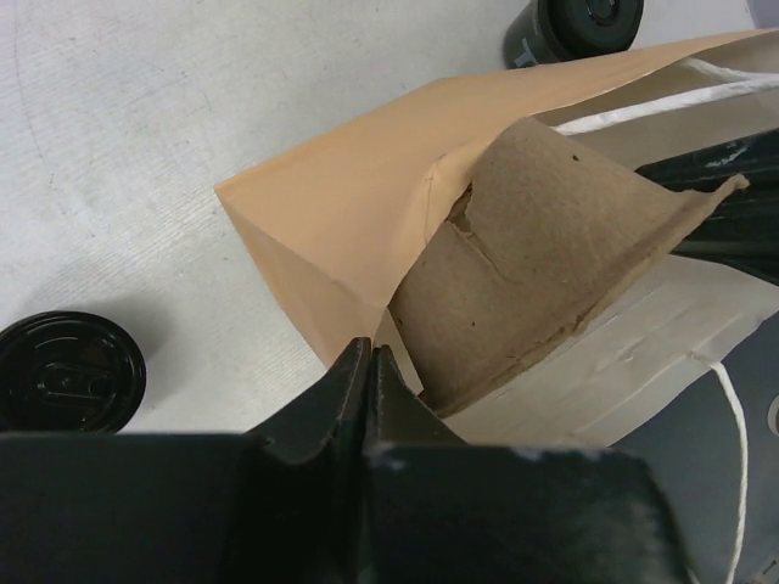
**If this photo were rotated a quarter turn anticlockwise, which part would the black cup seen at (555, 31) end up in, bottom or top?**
top

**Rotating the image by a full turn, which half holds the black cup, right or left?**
right

